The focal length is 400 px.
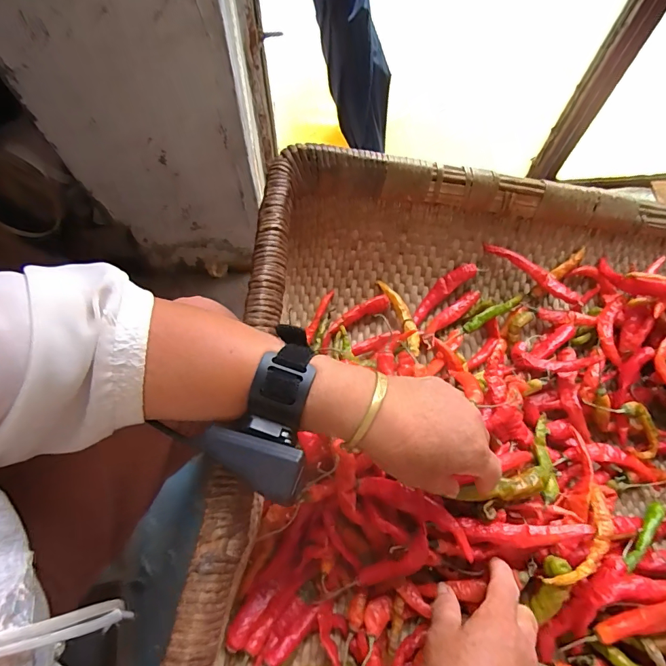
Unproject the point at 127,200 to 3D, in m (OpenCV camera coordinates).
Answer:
(-0.330, -0.213, 0.649)

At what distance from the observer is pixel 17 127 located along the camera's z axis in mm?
558

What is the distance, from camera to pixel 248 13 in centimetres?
57.3

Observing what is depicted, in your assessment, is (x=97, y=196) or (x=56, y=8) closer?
(x=56, y=8)

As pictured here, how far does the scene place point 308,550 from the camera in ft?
1.105

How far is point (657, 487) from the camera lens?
39.0 cm

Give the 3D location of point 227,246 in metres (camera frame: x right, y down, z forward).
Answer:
(-0.203, -0.168, 0.779)

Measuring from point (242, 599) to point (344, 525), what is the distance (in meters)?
0.105

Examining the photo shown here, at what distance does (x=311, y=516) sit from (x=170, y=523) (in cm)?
43.2

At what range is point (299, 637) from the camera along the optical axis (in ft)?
1.069

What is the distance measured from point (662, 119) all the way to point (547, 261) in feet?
2.948

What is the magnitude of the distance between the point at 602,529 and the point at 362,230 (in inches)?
13.62

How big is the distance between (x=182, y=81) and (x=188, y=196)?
0.203m

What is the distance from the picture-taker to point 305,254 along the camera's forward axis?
45.3 centimetres

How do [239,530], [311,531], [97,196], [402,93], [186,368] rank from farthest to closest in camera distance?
[402,93] → [97,196] → [311,531] → [239,530] → [186,368]

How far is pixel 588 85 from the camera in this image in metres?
0.756

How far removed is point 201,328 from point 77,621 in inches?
7.69

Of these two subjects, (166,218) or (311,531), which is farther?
(166,218)

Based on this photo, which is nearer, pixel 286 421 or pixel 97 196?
pixel 286 421

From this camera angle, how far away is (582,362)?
0.398m

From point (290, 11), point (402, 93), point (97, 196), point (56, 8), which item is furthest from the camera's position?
point (402, 93)

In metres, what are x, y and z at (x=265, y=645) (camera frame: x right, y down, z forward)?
(-0.054, 0.253, 0.325)

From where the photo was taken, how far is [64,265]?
254 millimetres
